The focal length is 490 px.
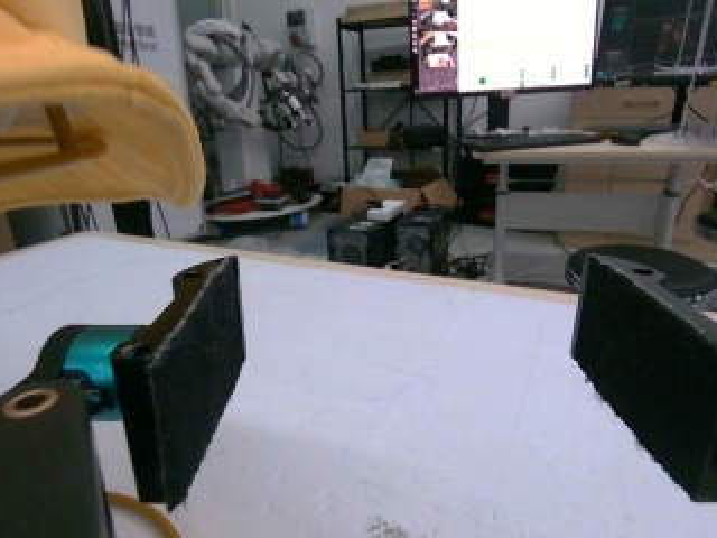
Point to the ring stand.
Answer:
(135, 516)

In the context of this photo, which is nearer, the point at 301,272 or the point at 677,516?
the point at 677,516

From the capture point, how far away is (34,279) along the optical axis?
56.1cm

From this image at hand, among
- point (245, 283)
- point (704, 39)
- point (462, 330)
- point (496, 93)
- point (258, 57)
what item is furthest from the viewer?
point (258, 57)

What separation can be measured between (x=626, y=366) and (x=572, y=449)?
21.5 cm

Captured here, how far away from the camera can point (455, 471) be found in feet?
0.854

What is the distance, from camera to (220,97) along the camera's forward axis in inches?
104.78

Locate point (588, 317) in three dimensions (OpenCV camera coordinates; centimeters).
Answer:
(4.9, 1.0, 10.4)

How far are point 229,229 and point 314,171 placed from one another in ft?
2.970

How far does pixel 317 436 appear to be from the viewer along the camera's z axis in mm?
292

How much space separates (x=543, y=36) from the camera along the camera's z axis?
157.2cm

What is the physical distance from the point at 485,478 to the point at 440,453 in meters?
0.029

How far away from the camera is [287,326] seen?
16.87 inches

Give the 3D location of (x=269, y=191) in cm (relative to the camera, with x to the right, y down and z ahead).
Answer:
(-55.4, -48.4, 305.1)

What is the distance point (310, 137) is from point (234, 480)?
338.4 cm

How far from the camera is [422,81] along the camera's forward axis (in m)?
1.754

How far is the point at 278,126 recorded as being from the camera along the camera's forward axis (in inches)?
123.41
